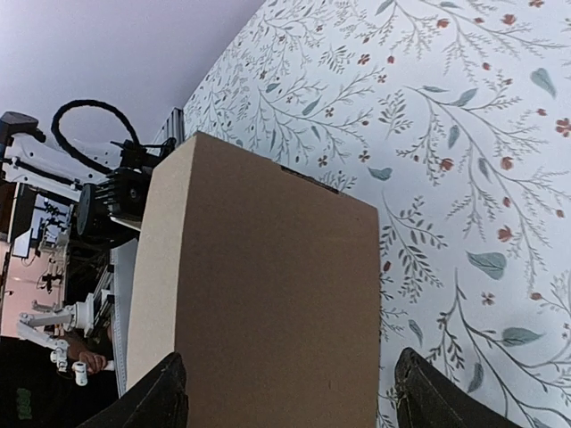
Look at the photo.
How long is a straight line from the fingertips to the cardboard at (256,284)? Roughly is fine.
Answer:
0.08 meters
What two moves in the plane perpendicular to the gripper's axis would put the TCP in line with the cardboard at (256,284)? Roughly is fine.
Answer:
0.02 meters to the left; 0.02 meters down
